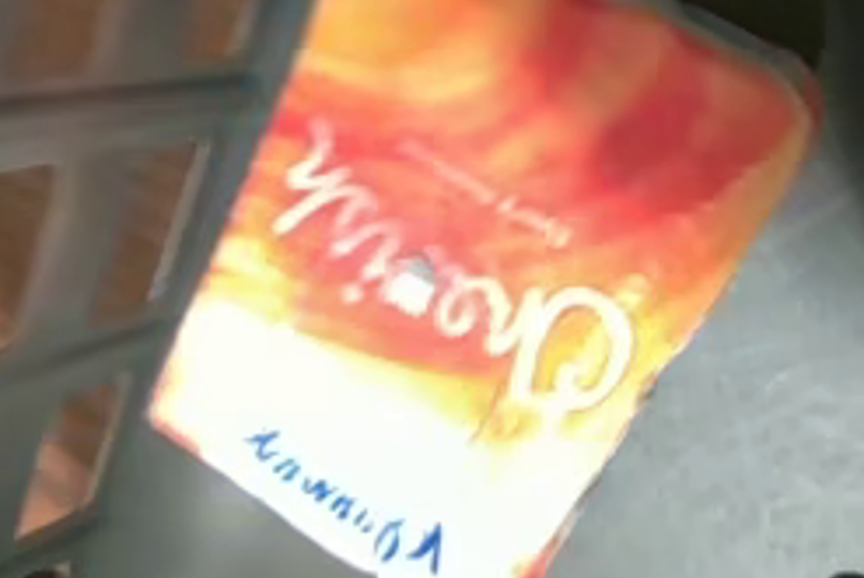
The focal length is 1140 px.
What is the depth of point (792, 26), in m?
0.13
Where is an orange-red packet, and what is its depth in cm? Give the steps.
Position in the image: (529, 155)
Opposite edges: (252, 167), (660, 369)
Size in pixels = sqrt((660 - 252)^2 + (369 - 167)^2) = 455 px
Physical size ≈ 5.3 cm
Distance from the camera = focal length * physical size / size in pixels = 1140 * 5.3 / 455 = 13.3 cm
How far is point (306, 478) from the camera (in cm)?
13.9
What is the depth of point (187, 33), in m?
0.12
